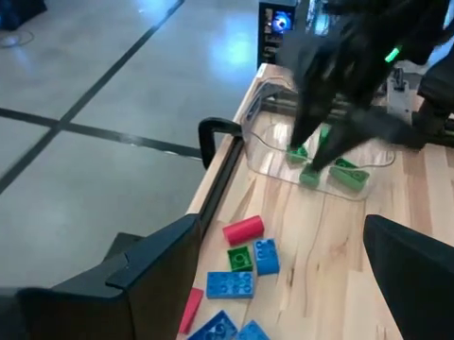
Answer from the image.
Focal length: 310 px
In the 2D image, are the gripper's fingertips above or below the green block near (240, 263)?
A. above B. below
A
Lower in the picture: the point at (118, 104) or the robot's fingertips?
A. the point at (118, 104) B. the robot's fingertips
B
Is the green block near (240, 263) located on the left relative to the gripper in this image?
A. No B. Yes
B
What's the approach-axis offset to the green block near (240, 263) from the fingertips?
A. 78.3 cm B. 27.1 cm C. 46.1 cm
B
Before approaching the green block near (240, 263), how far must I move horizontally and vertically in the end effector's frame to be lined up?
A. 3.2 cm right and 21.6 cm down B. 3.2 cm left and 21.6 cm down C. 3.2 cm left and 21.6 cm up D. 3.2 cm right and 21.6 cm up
B
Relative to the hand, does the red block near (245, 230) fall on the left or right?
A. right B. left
B
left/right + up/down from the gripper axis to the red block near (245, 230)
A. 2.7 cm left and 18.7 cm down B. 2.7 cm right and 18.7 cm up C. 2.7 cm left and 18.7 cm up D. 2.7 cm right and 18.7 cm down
A
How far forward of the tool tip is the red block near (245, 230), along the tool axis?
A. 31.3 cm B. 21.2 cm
A
